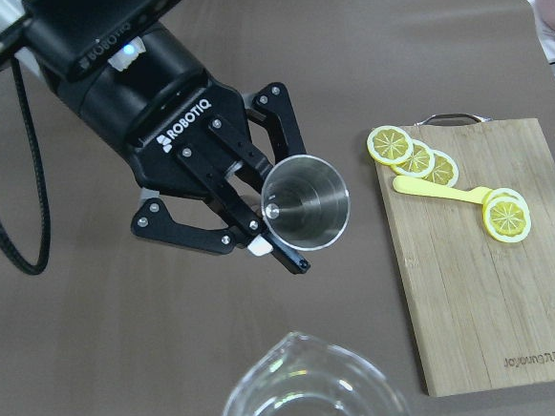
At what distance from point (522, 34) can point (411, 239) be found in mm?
422

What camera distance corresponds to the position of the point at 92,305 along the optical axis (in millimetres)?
479

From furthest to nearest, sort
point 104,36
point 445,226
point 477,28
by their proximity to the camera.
point 477,28, point 445,226, point 104,36

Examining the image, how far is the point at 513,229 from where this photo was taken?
1.759 feet

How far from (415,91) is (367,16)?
0.493ft

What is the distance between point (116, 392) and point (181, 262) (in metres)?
0.15

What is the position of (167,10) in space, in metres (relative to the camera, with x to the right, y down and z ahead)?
(-0.053, -0.096, 0.211)

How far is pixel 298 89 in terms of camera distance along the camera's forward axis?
2.031ft

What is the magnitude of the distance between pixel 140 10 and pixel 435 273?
43.4 centimetres

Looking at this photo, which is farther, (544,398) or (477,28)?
(477,28)

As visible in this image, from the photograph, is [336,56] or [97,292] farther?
[336,56]

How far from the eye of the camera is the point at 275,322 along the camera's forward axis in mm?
491

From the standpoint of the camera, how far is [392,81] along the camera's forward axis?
0.64m

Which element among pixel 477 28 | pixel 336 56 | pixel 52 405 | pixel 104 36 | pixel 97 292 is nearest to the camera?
pixel 104 36

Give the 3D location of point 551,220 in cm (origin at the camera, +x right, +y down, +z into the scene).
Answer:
(34.1, 1.6, 55.5)

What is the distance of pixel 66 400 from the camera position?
0.44 metres

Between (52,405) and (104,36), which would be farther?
(52,405)

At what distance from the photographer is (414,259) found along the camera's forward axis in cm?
51.9

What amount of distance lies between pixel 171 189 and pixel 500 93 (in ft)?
1.87

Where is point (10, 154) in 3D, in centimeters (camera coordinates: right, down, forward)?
(-33.1, -6.7, 53.8)

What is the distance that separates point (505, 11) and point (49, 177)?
0.73 m

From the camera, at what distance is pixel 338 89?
0.62 m

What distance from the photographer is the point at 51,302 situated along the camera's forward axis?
475 millimetres
